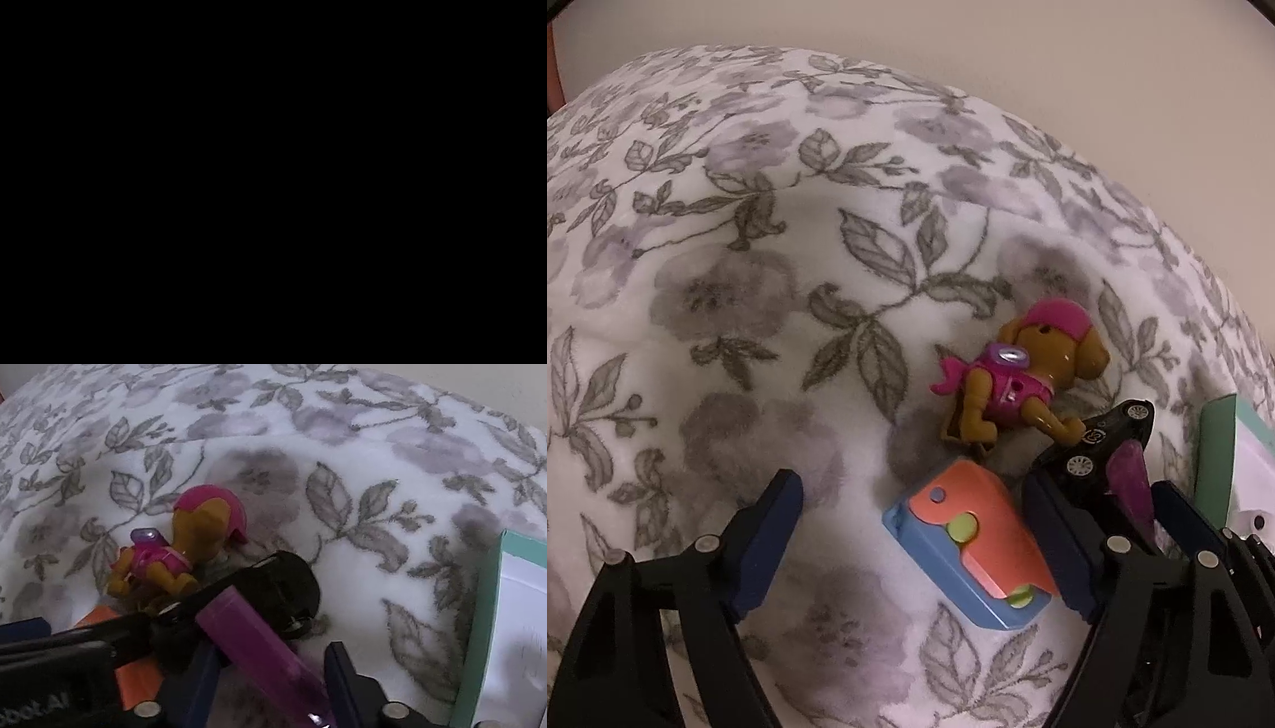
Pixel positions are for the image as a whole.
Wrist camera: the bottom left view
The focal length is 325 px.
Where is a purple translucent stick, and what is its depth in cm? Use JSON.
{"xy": [266, 655], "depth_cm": 11.6}
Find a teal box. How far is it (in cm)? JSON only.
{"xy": [487, 613], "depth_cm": 11.1}
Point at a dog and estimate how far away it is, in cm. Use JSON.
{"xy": [177, 555], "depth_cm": 15.0}
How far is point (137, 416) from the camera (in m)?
0.271
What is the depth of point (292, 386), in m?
0.257
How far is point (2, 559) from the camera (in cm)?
20.2
